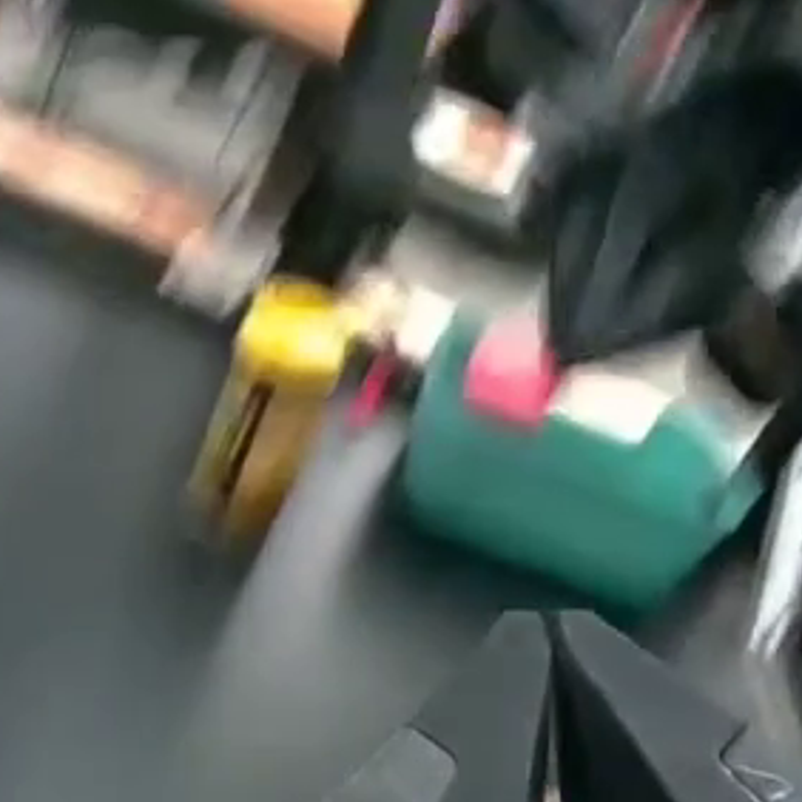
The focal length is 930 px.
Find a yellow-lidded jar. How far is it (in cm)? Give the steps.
Pixel: (297, 334)
Edges: (224, 395), (315, 425)
Size in pixels = sqrt((315 - 224)^2 + (425 - 395)^2) = 96 px
True size ≈ 4.4 cm
Distance = focal length * true size / size in pixels = 930 * 4.4 / 96 = 42.6 cm
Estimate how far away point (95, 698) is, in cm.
34.8
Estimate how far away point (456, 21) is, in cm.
29.8
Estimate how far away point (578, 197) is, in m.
0.300
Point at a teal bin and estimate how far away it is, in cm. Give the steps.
Pixel: (592, 507)
Edges: (417, 409), (722, 536)
Size in pixels = sqrt((722 - 417)^2 + (536 - 409)^2) = 330 px
True size ≈ 18.8 cm
Distance = focal length * true size / size in pixels = 930 * 18.8 / 330 = 53.0 cm
